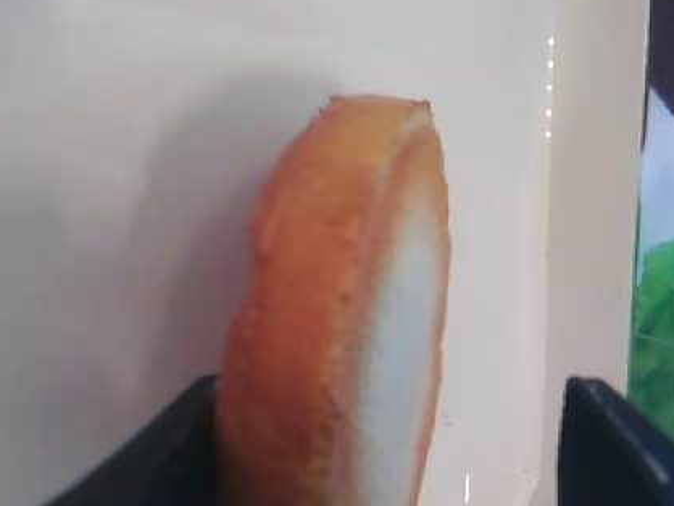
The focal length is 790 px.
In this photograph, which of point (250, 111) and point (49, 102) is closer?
point (49, 102)

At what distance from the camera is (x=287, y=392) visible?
97 mm

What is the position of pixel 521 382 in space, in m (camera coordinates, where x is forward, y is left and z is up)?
(0.233, -0.055, -0.039)

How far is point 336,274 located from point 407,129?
2.8cm

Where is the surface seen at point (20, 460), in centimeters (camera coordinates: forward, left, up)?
(14.3, 5.4, -3.5)

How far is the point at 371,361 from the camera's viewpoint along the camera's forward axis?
10.7cm

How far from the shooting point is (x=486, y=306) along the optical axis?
8.47 inches

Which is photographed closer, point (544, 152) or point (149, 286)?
point (149, 286)

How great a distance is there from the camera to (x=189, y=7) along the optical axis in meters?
0.14

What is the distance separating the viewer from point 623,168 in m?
0.21

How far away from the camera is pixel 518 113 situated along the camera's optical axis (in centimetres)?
20.6

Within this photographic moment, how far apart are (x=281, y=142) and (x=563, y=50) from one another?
0.09 m

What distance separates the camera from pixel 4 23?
0.13m

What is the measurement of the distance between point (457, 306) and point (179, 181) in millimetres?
88

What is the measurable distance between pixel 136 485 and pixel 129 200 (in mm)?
68

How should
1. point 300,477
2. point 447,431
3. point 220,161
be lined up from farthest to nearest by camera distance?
point 447,431, point 220,161, point 300,477

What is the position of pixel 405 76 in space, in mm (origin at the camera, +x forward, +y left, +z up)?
(179, -16, 40)

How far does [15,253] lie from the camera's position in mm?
135

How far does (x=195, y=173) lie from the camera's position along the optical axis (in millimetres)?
152

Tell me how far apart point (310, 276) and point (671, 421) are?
0.20 m

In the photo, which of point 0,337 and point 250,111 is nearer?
point 0,337

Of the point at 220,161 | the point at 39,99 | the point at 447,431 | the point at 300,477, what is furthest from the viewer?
the point at 447,431

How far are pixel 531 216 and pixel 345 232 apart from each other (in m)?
0.13
